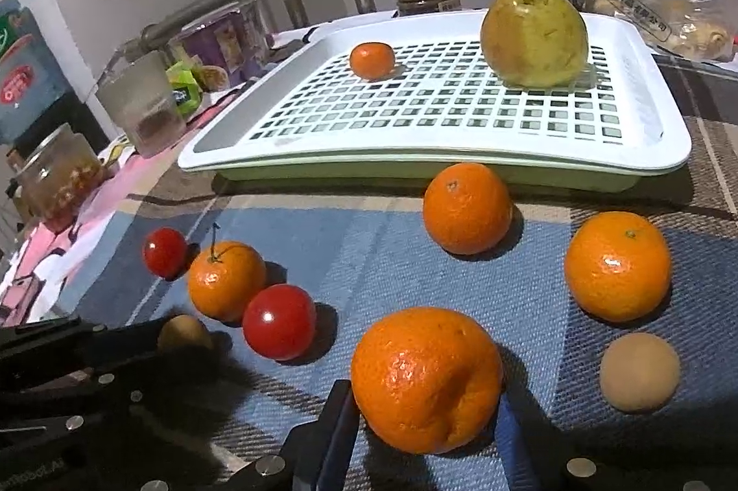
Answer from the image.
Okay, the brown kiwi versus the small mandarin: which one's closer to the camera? the brown kiwi
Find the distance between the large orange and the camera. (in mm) 97mm
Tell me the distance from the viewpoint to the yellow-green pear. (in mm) 192mm
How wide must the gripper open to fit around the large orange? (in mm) 43mm
